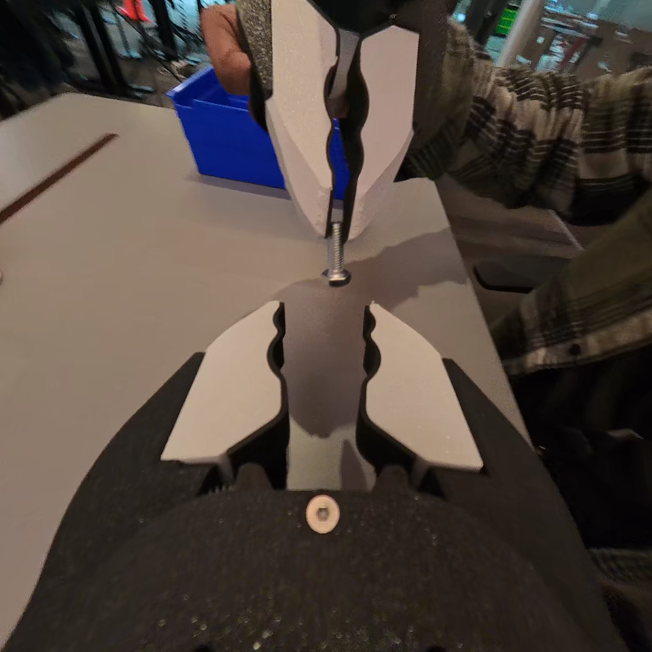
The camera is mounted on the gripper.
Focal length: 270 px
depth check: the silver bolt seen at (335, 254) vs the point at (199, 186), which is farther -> point at (199, 186)
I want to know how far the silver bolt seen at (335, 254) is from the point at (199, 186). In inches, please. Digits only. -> 15.5
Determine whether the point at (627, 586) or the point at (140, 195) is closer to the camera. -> point at (627, 586)
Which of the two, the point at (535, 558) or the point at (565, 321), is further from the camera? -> point at (565, 321)
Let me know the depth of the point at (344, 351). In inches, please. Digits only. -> 10.9
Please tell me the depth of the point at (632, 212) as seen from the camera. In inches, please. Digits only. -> 9.4
